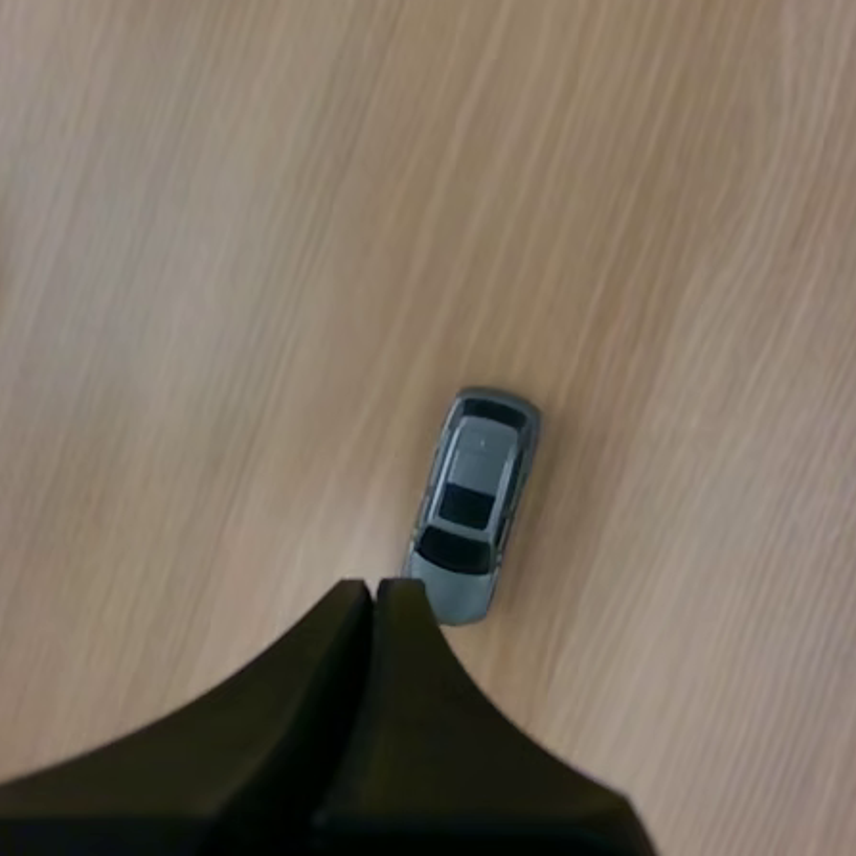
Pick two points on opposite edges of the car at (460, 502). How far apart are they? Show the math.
Actual size ≈ 2.5 cm
Opposite edges: (426, 493), (513, 518)
Apparent size = sqrt((513 - 426)^2 + (518 - 493)^2) = 91 px
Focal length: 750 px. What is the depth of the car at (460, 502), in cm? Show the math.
Distance = focal length * actual size / apparent size = 750 * 2.5 / 91 = 20.6 cm
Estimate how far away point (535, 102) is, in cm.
21.7
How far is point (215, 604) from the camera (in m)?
0.228
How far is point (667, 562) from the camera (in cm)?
22.3
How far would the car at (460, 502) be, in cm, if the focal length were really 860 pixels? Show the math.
Distance = focal length * actual size / apparent size = 860 * 2.5 / 91 = 23.6 cm
